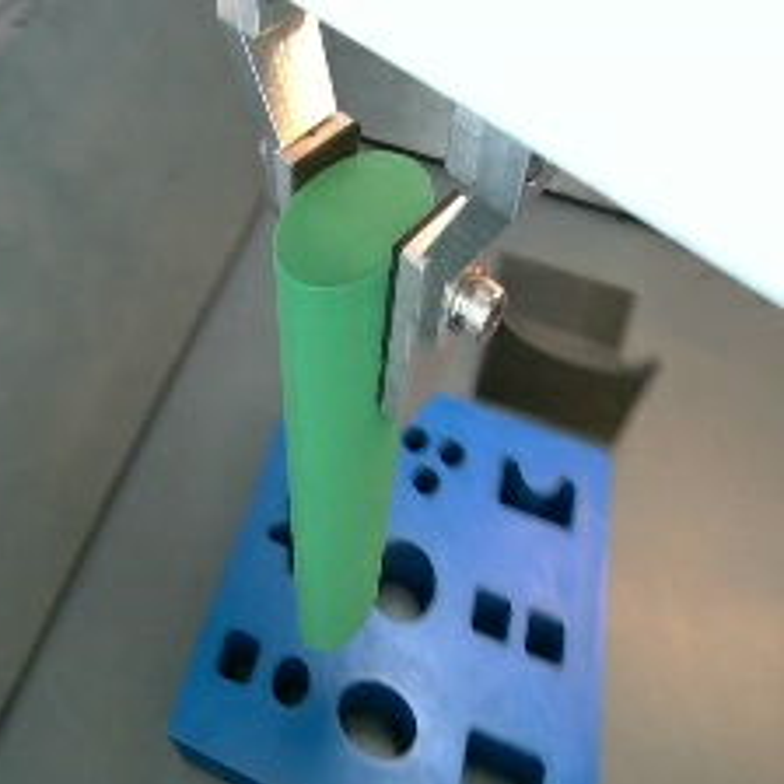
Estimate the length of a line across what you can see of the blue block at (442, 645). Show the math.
Real size ≈ 23.5 cm
Edges: (201, 635), (599, 653)
Size in the image = √((599 − 201)² + (653 − 635)²) = 398 px
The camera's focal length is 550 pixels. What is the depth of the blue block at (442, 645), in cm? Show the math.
Depth = focal length × real size / size in the image = 550 × 23.5 / 398 = 32.5 cm
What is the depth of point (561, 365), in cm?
41.5
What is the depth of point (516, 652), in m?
0.321
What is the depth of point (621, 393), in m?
0.412
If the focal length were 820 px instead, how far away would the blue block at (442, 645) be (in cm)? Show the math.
Depth = focal length × real size / size in the image = 820 × 23.5 / 398 = 48.4 cm
